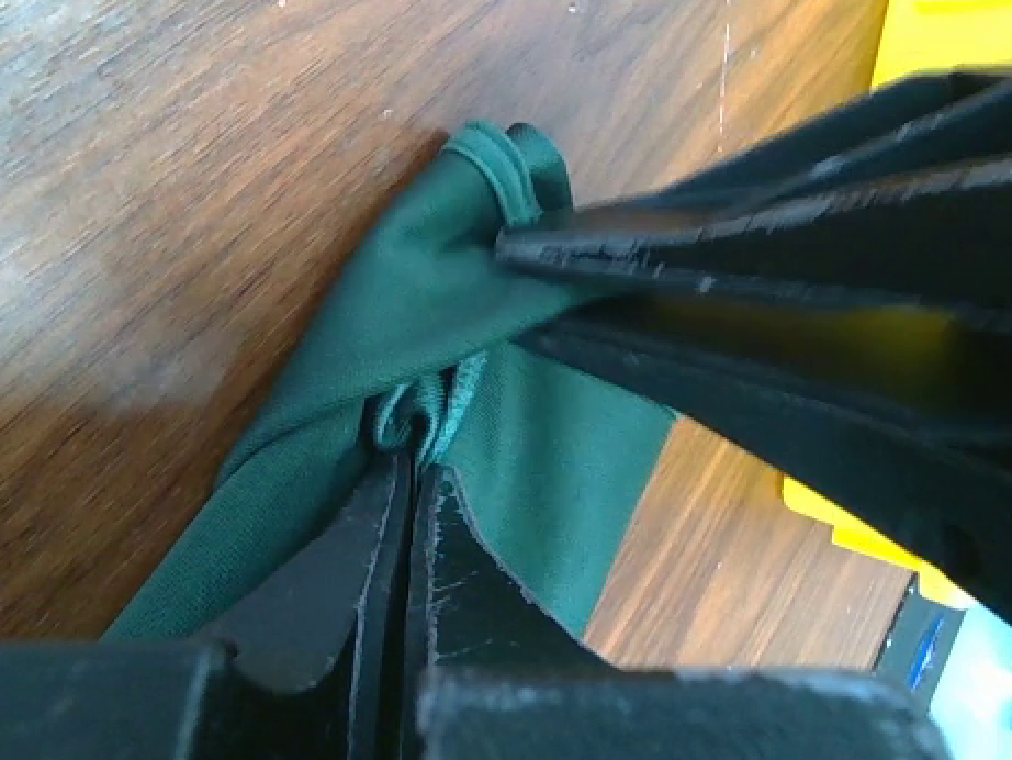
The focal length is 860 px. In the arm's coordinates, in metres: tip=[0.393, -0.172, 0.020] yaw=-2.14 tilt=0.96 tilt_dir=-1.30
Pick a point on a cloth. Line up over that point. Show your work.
Cloth: at (407, 359)
Spot straight below the gripper: (376, 464)
Gap right in the picture ≈ -0.007 m (as if seen from straight overhead; perspective puts the point's pixel right of the landing spot)
Gap up in the picture ≈ 0.024 m
Picture right, in the arm's axes = (cos(yaw), sin(yaw)) = (cos(-2.14), sin(-2.14)) = (-0.539, -0.842)
Picture up, in the arm's axes = (-sin(yaw), cos(yaw)) = (0.842, -0.539)
Move = gap right * picture right + gap up * picture up = -0.007 * (-0.539, -0.842) + 0.024 * (0.842, -0.539) = (0.024, -0.007) m
New position = tip + move = (0.393, -0.172) + (0.024, -0.007) = (0.417, -0.179) m
Distance to move = sqrt(0.024^2 + (-0.007)^2) = 0.025 m
Lined up before moving (within 0.02 m)? 0.025 >= 0.02, so no
